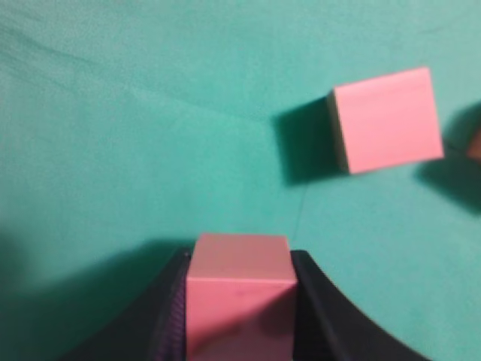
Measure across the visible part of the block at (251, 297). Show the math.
Actual size ≈ 2.9 cm
Endpoints: (186, 297), (294, 297)
Apparent size = 294 − 186 = 108 px
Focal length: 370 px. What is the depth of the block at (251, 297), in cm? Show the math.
Depth = focal length × actual size / apparent size = 370 × 2.9 / 108 = 9.9 cm
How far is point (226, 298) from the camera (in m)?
0.10
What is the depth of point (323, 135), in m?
0.15
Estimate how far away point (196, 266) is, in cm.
10.5
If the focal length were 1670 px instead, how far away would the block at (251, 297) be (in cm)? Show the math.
Depth = focal length × actual size / apparent size = 1670 × 2.9 / 108 = 44.8 cm
